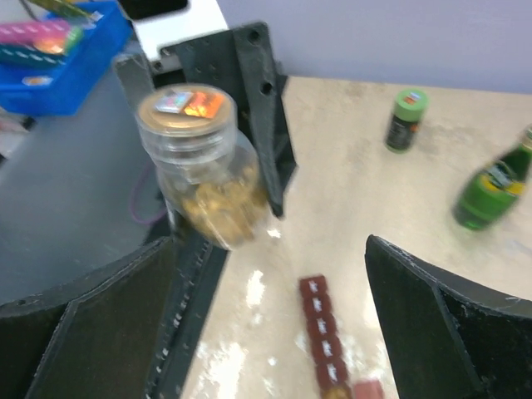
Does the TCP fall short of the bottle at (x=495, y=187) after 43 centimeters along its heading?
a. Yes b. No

b.

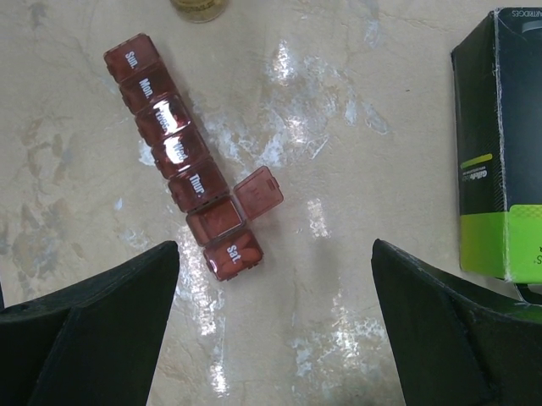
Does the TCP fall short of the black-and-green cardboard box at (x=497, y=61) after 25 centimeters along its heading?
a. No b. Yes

a.

